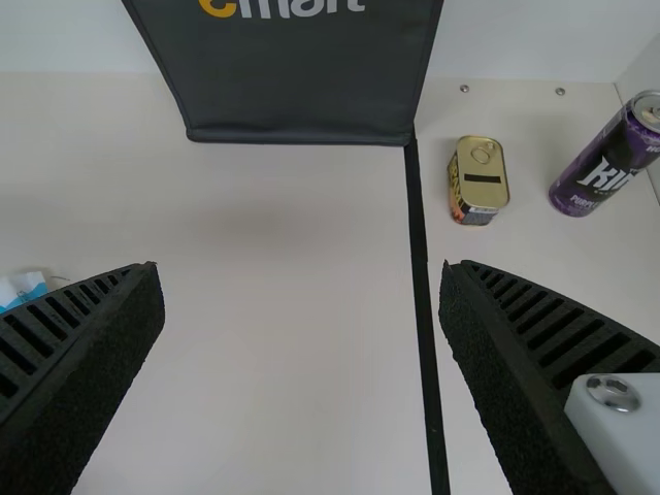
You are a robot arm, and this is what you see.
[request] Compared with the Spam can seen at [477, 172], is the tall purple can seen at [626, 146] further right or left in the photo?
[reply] right
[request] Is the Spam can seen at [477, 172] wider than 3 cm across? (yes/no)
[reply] yes
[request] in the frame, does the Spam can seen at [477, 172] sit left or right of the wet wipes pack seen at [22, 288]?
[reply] right
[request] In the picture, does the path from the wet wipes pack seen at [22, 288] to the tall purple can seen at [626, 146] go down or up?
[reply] up
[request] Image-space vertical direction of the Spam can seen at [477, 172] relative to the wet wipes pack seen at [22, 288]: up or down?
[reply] up
